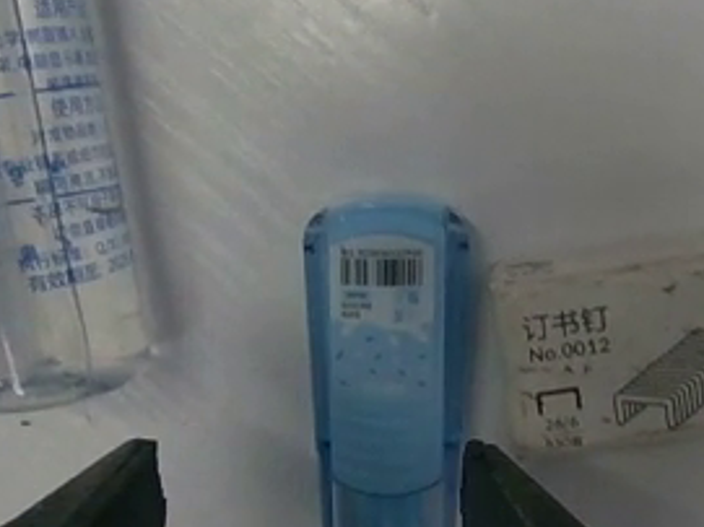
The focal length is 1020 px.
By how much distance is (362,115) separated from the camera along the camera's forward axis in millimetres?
170

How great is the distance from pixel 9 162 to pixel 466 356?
3.14 inches

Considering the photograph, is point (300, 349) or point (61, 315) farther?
point (300, 349)

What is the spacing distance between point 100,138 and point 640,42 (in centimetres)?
8.6

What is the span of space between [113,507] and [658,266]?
9.0 cm

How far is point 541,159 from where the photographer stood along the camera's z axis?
16.9cm

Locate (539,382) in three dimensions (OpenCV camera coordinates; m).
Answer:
(0.030, 0.019, 0.161)

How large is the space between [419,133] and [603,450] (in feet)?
0.195

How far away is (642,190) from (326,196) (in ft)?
0.172

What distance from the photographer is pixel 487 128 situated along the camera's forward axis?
0.554 feet

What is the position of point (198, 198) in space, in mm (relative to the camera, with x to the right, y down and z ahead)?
(-26, -11, 174)

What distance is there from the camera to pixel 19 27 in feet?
0.489

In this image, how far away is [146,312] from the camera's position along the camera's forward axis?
17.0cm

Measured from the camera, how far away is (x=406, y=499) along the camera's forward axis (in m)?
0.169

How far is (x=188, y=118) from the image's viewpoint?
172 mm

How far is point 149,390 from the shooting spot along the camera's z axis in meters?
0.181

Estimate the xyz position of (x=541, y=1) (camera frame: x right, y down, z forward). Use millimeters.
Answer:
(30, -41, 165)

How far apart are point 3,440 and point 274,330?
55 mm

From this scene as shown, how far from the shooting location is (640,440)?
161 millimetres

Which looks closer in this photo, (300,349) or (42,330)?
(42,330)
